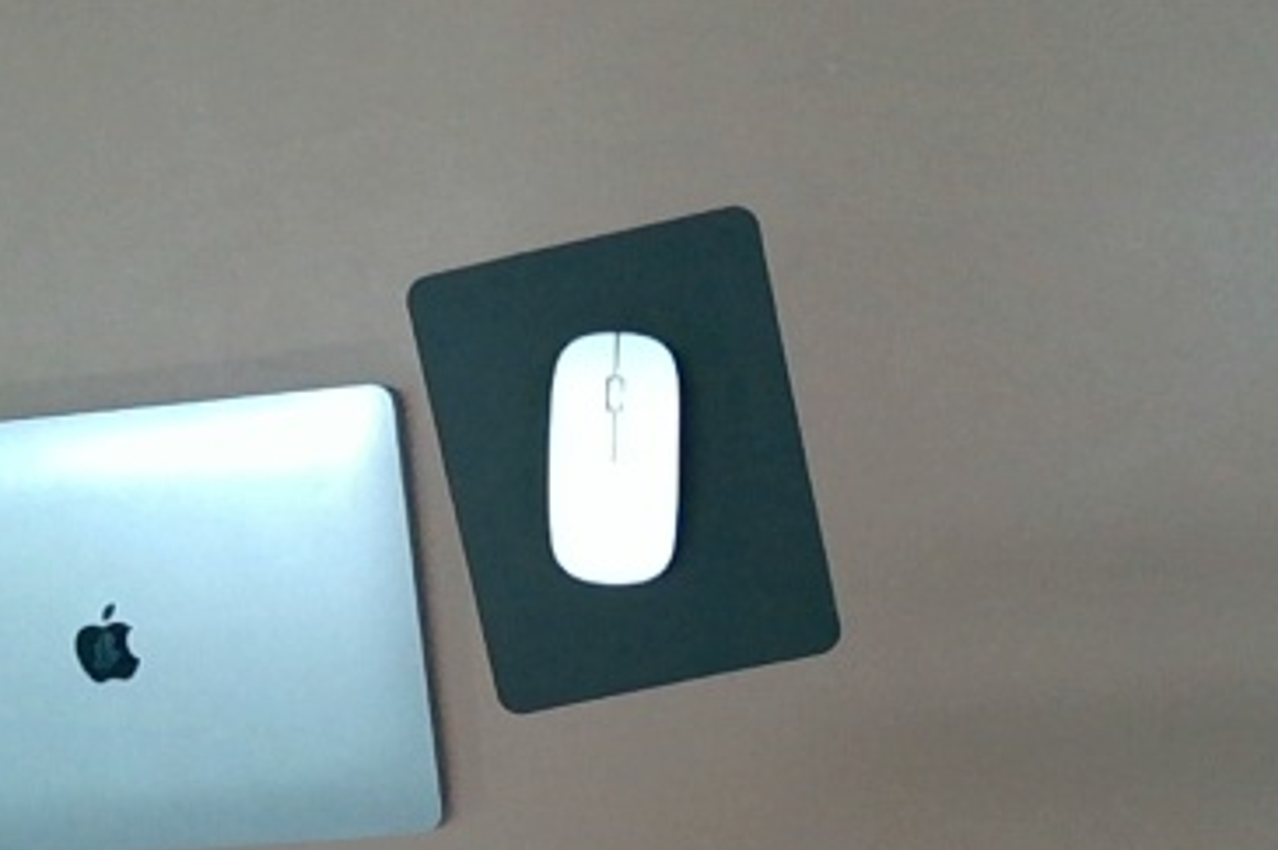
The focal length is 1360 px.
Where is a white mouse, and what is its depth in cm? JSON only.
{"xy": [614, 456], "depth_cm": 60.9}
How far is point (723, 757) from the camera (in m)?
0.644
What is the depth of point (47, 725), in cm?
64.9
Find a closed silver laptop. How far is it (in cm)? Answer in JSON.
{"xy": [110, 634], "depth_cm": 64.1}
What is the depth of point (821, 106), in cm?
60.5
